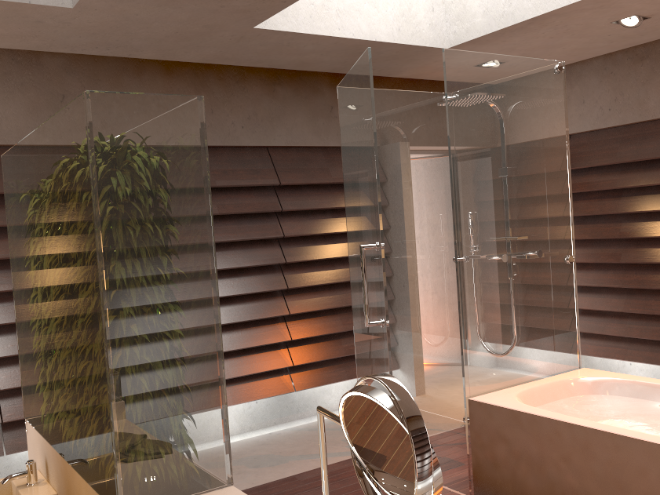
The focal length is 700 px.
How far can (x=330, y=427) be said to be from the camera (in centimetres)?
480

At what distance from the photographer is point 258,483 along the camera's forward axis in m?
3.82

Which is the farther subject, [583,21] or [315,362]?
[315,362]

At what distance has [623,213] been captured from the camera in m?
5.41

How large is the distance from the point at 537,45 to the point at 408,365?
2.31 meters

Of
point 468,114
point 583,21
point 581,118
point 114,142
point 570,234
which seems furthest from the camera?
point 581,118

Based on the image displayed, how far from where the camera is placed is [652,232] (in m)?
5.13

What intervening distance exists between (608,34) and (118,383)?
13.0ft

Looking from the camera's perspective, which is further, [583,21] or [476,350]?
[583,21]

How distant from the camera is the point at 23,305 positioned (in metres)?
2.94

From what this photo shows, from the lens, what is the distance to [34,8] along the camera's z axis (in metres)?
3.24

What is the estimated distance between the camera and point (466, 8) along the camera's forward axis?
4450 mm

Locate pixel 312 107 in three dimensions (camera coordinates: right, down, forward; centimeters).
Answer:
(-13, -106, 528)

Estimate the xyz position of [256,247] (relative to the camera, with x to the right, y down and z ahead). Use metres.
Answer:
(-0.53, 0.00, 4.99)

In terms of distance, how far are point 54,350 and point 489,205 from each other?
215 centimetres

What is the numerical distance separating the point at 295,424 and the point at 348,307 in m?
0.99

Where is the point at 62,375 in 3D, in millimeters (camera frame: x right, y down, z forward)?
(-938, 448, 2419)

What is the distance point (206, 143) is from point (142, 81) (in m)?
2.70

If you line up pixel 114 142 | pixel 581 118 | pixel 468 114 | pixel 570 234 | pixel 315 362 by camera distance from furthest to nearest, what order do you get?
pixel 581 118 > pixel 315 362 > pixel 570 234 > pixel 468 114 > pixel 114 142

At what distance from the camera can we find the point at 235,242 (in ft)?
16.2

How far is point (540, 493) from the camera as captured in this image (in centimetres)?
307

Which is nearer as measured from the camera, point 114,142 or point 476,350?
point 114,142

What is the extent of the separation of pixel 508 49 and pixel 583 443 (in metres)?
2.87
